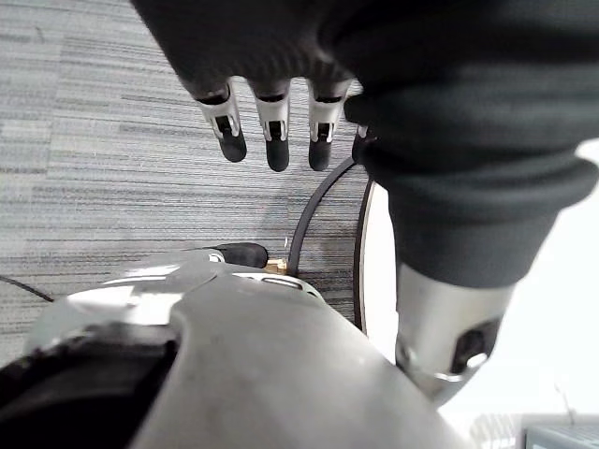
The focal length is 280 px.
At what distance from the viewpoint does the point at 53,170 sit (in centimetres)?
55.2

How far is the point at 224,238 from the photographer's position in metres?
0.60

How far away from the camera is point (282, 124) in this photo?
0.17m

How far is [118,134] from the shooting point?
58.0 centimetres

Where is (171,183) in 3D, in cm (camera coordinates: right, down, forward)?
(-28.2, -10.3, 59.1)

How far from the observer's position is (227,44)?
0.07m

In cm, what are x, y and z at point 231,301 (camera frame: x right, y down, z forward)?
(-3.0, 2.7, 11.3)

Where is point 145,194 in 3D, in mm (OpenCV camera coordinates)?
(-331, -80, 580)

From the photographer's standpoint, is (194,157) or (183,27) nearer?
(183,27)

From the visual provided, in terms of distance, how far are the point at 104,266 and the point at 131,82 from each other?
38.0cm

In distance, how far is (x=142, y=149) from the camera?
0.58 metres

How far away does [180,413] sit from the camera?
2.49 inches

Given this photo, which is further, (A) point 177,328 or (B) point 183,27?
(A) point 177,328

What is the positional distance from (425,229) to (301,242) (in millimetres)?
568

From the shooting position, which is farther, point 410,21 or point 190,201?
point 190,201

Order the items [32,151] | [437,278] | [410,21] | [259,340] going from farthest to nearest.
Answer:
1. [32,151]
2. [259,340]
3. [437,278]
4. [410,21]

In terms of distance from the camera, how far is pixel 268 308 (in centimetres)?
10.7

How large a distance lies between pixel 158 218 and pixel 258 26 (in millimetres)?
592

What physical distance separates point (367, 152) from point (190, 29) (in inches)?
2.13

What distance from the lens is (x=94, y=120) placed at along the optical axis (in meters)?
0.57

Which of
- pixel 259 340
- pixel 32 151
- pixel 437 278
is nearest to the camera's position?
pixel 437 278

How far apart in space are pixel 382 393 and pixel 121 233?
0.63 meters

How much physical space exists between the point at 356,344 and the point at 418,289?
3.3 cm
